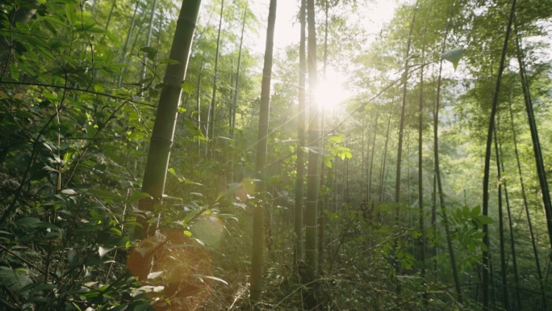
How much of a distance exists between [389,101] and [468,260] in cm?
743

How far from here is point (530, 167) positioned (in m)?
7.36

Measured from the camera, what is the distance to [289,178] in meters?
3.25

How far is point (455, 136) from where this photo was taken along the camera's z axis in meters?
9.23

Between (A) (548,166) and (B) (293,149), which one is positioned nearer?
(B) (293,149)

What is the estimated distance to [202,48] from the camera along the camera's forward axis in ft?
23.7

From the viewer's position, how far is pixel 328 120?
7770 millimetres

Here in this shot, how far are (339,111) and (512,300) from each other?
50.5 ft

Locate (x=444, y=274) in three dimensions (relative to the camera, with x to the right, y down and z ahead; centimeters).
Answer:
(758, 534, 1152)

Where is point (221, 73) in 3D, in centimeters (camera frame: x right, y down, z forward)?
(-173, -261, 810)

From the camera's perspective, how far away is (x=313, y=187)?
213cm

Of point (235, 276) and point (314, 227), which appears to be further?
point (235, 276)

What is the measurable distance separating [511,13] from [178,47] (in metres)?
4.12

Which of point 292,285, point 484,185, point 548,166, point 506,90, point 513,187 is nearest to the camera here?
point 292,285

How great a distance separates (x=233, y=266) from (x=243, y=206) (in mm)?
2695

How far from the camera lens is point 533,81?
17.5 ft

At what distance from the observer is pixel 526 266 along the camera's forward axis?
11.6 m

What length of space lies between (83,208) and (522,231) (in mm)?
17237

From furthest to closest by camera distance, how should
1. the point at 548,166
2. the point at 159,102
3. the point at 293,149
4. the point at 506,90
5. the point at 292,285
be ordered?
1. the point at 548,166
2. the point at 506,90
3. the point at 293,149
4. the point at 292,285
5. the point at 159,102

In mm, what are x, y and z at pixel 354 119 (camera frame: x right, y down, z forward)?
(2729, -1259, 8867)

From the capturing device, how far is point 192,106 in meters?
9.59

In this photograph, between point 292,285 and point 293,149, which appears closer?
point 292,285

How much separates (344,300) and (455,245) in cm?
1443
